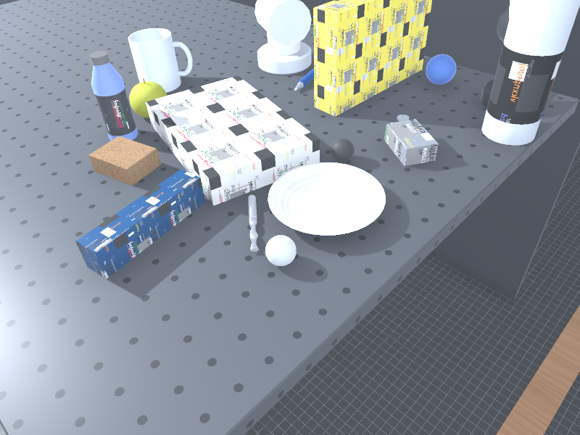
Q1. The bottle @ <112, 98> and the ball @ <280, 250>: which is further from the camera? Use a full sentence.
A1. Ranking the bottle @ <112, 98> and the ball @ <280, 250> by depth, the farther comes out as the bottle.

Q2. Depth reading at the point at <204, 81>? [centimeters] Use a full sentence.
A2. In this image, the depth of the point at <204, 81> is roughly 104.6 cm.

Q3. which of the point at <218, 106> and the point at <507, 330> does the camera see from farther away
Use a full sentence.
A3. Of the point at <218, 106> and the point at <507, 330>, the one farther from the camera is the point at <507, 330>.

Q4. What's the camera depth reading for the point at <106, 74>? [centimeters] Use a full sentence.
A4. Looking through the camera, the point at <106, 74> is about 78.8 cm away.

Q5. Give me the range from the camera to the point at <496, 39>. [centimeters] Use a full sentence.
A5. From where the picture was taken, the point at <496, 39> is about 107.6 cm away.

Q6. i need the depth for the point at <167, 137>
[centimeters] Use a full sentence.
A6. The range from the camera to the point at <167, 137> is 82.4 cm.

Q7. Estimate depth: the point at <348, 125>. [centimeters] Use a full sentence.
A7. Looking through the camera, the point at <348, 125> is about 87.5 cm away.

